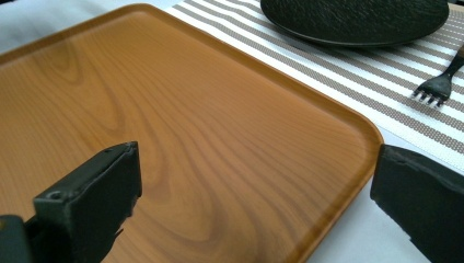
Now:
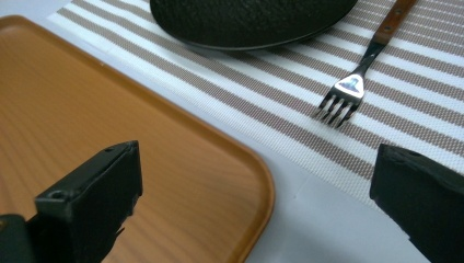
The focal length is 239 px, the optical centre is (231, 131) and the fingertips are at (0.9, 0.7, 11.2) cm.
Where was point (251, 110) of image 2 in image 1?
[348, 92]
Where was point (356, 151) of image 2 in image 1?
[447, 132]
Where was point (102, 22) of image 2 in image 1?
[211, 17]
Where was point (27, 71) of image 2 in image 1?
[153, 43]
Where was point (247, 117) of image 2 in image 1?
[346, 96]
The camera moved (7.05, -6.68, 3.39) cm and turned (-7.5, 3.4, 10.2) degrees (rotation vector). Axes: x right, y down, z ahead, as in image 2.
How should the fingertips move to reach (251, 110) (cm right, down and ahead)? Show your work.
In image 1: (348, 92)
Lens distortion: small
Without the rotation = (348, 92) rotated by (7.5, -3.4, -10.2) degrees = (323, 41)
Disparity in x = 323 - 251 = 72 px
Pixels from centre = 323 - 231 = 92 px
Depth = (focal length × move right - pixels from centre × move ahead) / disparity = (239 × 7.05 - 92 × 3.39) / 72 = (1684.95 - 311.88) / 72 = 1373.07 / 72 = 19.1 cm
Right of the camera = (x - centre x) × depth / focal length = (251 - 231) × 19.1 / 239 = 1.6 cm
Down from the camera = (y - centre y) × depth / focal length = (110 - 131) × 19.1 / 239 = -1.7 cm
Offset = (right, down, depth) - fingertips = (1.6, -1.7, 19.1) - (0.9, 0.7, 11.2) = (0.7, -2.4, 7.9) cm
If I closed now, would that point be between the fingertips? no
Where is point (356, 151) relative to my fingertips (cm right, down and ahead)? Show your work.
In image 1: (447, 132)
Lens distortion: small
Without the rotation = (447, 132) rotated by (7.5, -3.4, -10.2) degrees = (420, 65)
Disparity in y = 65 - 151 = -86 px
Pixels from centre = 65 - 131 = -66 px
Depth = (focal length × move down - pixels from centre × move ahead) / disparity = (239 × (-6.68) - (-66) × 3.39) / (-86) = (-1596.52 - (-223.74)) / (-86) = -1372.78 / (-86) = 16.0 cm
Right of the camera = (x - centre x) × depth / focal length = (356 - 231) × 16.0 / 239 = 8.4 cm
Down from the camera = (y - centre y) × depth / focal length = (151 - 131) × 16.0 / 239 = 1.3 cm
Offset = (right, down, depth) - fingertips = (8.4, 1.3, 16.0) - (0.9, 0.7, 11.2) = (7.5, 0.6, 4.8) cm
If I closed now, would that point be between the fingertips? no
